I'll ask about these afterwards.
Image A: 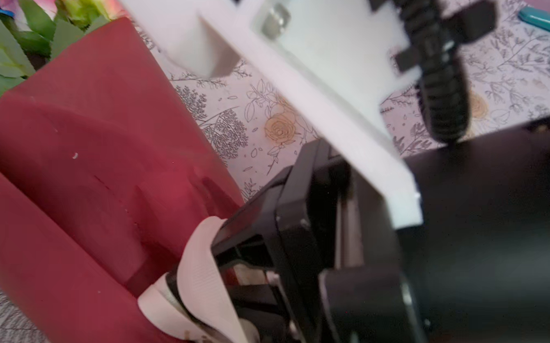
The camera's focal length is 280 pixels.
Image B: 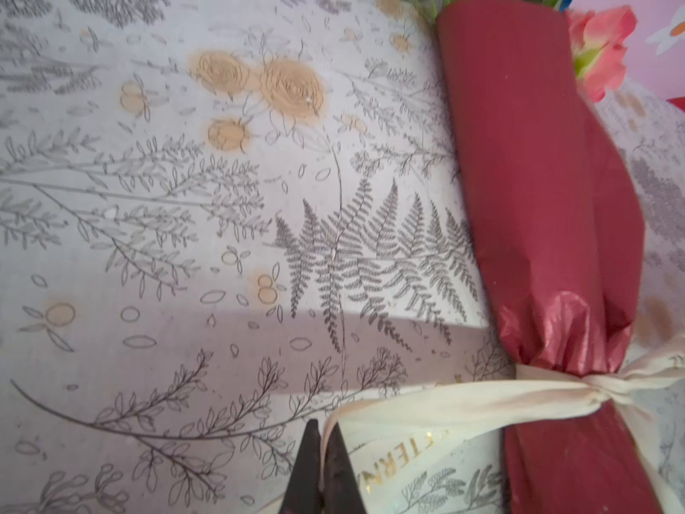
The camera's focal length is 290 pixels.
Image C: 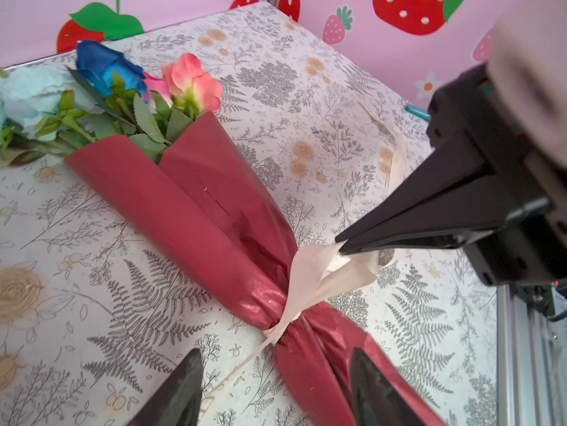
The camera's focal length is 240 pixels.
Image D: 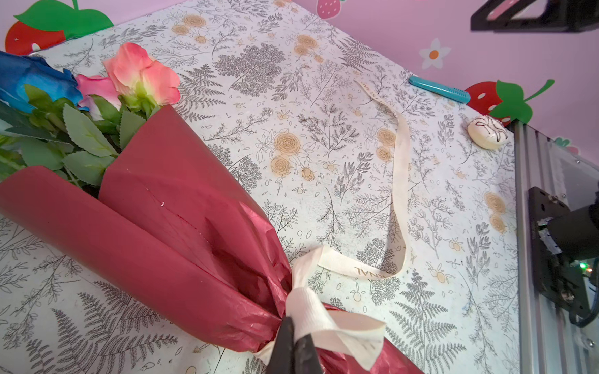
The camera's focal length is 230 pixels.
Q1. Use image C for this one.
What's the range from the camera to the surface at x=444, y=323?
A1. Somewhere near 31.3 centimeters.

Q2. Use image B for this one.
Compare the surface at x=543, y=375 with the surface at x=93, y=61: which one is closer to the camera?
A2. That would be the surface at x=93, y=61.

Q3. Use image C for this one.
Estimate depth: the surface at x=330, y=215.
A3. The camera is 34.4 centimeters from the surface at x=330, y=215.

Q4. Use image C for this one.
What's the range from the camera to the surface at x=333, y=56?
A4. The depth is 60.8 centimeters.

